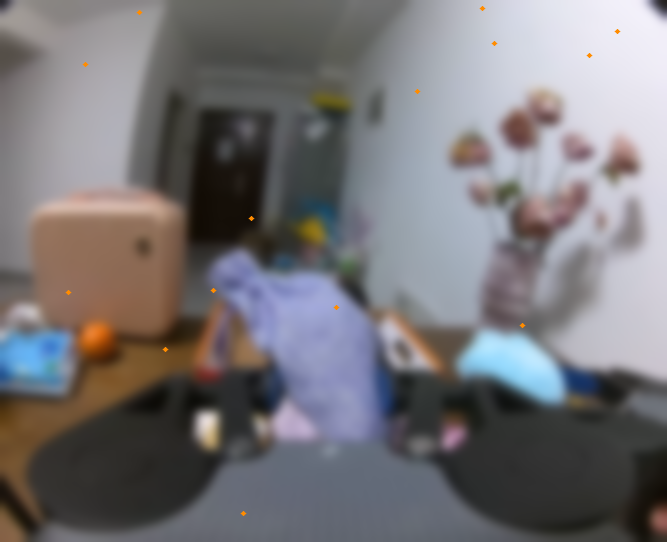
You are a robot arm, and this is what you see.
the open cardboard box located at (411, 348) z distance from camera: 50.8 centimetres
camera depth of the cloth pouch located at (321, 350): 12.3 centimetres
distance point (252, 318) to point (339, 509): 10.7 centimetres
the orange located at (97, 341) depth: 38.4 centimetres
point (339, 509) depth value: 4.2 centimetres
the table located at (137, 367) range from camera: 41.2 centimetres
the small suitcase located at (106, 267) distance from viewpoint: 42.1 centimetres
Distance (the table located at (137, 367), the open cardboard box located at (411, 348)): 45.3 centimetres
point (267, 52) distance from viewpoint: 310.4 centimetres
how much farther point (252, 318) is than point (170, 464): 9.2 centimetres
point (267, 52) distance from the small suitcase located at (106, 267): 392.4 centimetres
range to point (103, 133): 197.4 centimetres
